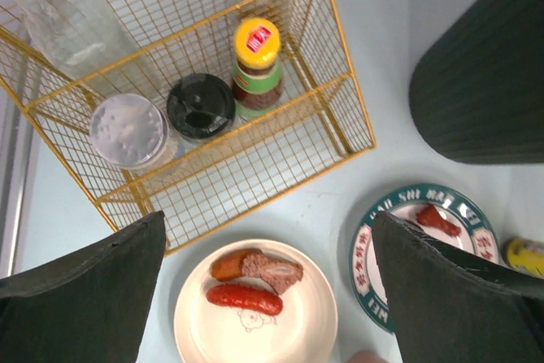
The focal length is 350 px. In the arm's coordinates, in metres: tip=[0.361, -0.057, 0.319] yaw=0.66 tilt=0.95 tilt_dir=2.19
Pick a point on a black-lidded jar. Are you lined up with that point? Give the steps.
Black-lidded jar: at (202, 108)
Going straight down, the gripper lands at: (258, 208)
Error right in the image ≈ -0.052 m
Error up in the image ≈ 0.091 m
Image right, in the arm's axes = (cos(yaw), sin(yaw)) = (cos(0.66), sin(0.66)) = (0.790, 0.613)
Image up, in the arm's axes = (-sin(yaw), cos(yaw)) = (-0.613, 0.790)
Move = error right × image right + error up × image up = -0.052 × (0.790, 0.613) + 0.091 × (-0.613, 0.790) = (-0.097, 0.040) m
Goal = tip + move = (0.361, -0.057) + (-0.097, 0.040) = (0.264, -0.017) m
Length of the move = √((-0.097)² + 0.040²) = 0.105 m
Lined up (within 0.02 m)? 0.105 ≥ 0.02, so no
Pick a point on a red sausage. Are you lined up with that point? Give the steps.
Red sausage: at (237, 295)
Going straight down, the gripper lands at: (258, 208)
Error right in the image ≈ -0.025 m
Error up in the image ≈ -0.104 m
Image right, in the arm's axes = (cos(yaw), sin(yaw)) = (cos(0.66), sin(0.66)) = (0.790, 0.613)
Image up, in the arm's axes = (-sin(yaw), cos(yaw)) = (-0.613, 0.790)
Move = error right × image right + error up × image up = -0.025 × (0.790, 0.613) + (-0.104) × (-0.613, 0.790) = (0.044, -0.097) m
Goal = tip + move = (0.361, -0.057) + (0.044, -0.097) = (0.405, -0.154) m
Length of the move = √(0.044² + (-0.097)²) = 0.107 m
Lined up (within 0.02 m)? 0.107 ≥ 0.02, so no
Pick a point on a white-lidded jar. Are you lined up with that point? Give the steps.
White-lidded jar: at (137, 142)
Going straight down, the gripper lands at: (258, 208)
Error right in the image ≈ -0.096 m
Error up in the image ≈ 0.053 m
Image right, in the arm's axes = (cos(yaw), sin(yaw)) = (cos(0.66), sin(0.66)) = (0.790, 0.613)
Image up, in the arm's axes = (-sin(yaw), cos(yaw)) = (-0.613, 0.790)
Move = error right × image right + error up × image up = -0.096 × (0.790, 0.613) + 0.053 × (-0.613, 0.790) = (-0.108, -0.017) m
Goal = tip + move = (0.361, -0.057) + (-0.108, -0.017) = (0.253, -0.074) m
Length of the move = √((-0.108)² + (-0.017)²) = 0.109 m
Lined up (within 0.02 m)? 0.109 ≥ 0.02, so no
